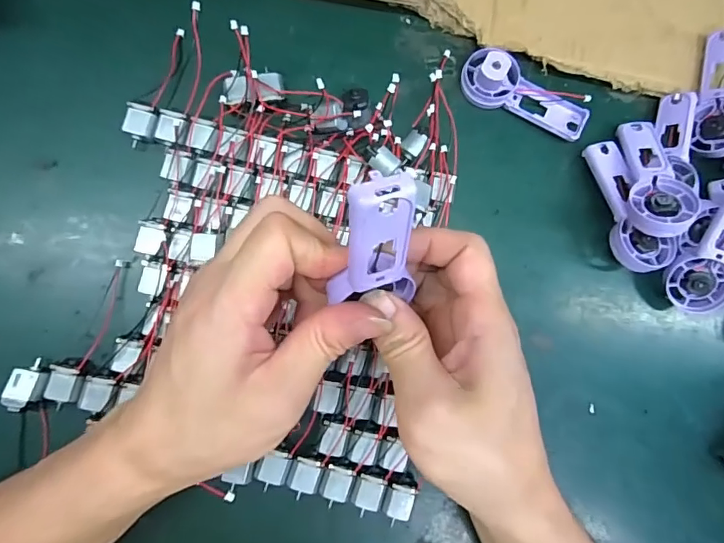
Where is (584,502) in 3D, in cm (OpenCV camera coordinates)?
(14.8, 15.1, 32.0)

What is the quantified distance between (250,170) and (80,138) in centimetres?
11.4

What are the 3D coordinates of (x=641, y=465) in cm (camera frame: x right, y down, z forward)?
(19.2, 13.0, 32.6)

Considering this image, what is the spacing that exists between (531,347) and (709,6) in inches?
11.72

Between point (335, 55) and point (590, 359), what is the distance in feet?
0.909

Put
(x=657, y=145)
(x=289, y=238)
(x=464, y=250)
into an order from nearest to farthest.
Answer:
(x=289, y=238) → (x=464, y=250) → (x=657, y=145)

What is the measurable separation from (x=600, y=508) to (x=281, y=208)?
11.49 inches

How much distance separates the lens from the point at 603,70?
0.324 m

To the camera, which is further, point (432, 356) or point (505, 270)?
point (505, 270)

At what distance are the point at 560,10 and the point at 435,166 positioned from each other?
0.156 m

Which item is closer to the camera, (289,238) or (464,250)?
(289,238)

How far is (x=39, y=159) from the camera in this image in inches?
12.29

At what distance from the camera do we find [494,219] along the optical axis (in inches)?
12.85

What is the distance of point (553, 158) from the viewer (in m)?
0.331

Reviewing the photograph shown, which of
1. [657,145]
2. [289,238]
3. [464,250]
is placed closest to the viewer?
[289,238]

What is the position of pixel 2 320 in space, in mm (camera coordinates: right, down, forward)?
(-216, 27, 308)

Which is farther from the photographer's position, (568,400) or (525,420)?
(568,400)

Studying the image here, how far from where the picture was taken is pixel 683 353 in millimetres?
329

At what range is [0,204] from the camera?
312 millimetres

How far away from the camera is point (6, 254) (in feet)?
1.020

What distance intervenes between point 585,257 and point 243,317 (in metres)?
0.252

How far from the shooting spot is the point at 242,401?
192 mm

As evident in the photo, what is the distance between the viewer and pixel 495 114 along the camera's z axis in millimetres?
331
